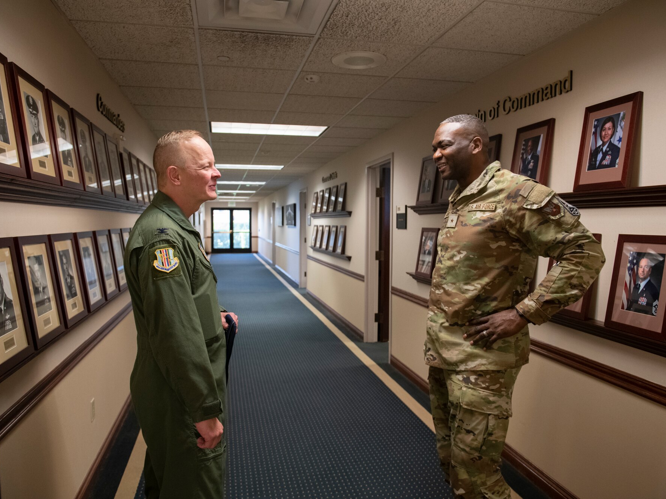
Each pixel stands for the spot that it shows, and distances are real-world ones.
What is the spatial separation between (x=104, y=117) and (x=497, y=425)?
2824 millimetres

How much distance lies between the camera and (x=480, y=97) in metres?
3.09

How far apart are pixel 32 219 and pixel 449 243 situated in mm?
1648

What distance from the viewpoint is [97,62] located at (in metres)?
2.68

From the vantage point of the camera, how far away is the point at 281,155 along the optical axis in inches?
264

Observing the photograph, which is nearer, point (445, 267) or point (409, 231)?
point (445, 267)

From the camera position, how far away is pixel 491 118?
295cm

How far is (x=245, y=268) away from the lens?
14.5 metres

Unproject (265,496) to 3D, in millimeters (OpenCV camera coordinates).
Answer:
(-351, 1299, 2346)

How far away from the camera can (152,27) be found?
220 centimetres

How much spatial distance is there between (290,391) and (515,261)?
2.66 meters

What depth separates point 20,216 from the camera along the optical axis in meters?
1.58

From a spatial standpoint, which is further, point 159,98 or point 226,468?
point 159,98

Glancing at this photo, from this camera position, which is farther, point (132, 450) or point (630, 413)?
point (132, 450)

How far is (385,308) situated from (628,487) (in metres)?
3.86

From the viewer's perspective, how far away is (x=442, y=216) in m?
3.57

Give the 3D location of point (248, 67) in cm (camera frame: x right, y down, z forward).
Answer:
(-54, -116, 285)

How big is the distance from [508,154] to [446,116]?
2.88 feet

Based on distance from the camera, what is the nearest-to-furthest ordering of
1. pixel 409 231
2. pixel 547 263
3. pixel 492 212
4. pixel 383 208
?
pixel 492 212 → pixel 547 263 → pixel 409 231 → pixel 383 208

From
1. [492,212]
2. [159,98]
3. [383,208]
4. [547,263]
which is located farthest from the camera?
[383,208]

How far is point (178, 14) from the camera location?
205 cm

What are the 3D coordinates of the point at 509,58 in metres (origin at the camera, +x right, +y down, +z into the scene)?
(1.04, -1.12, 2.63)

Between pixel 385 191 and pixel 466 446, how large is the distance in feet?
13.7
